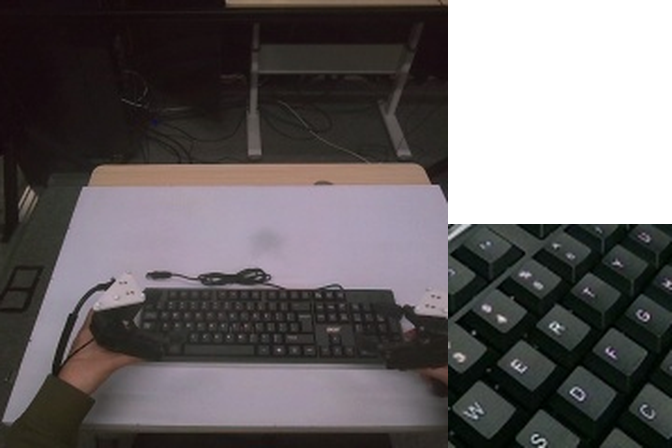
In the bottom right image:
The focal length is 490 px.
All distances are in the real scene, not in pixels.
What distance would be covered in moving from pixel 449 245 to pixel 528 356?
5.5 cm

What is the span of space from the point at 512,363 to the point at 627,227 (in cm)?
8.0

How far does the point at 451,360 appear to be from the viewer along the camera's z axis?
5.74 inches

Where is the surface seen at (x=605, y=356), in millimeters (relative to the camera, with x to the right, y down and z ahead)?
(14, 6, 156)

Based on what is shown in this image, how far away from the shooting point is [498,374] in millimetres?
148

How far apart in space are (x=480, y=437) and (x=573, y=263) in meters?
0.071

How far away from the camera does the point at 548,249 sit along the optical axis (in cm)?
17.7

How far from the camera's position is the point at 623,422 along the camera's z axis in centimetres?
14.7

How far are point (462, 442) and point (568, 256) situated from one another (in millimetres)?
76

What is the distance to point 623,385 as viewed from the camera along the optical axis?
154 millimetres

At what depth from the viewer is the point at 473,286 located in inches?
6.46

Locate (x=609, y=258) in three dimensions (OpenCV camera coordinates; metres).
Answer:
(0.018, -0.028, 0.179)

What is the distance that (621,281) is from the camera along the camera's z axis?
0.176m

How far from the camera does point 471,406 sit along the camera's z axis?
0.139 meters

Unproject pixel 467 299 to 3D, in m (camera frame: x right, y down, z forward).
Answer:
(-0.031, -0.012, 0.163)

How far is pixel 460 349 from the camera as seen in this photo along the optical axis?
14.8cm
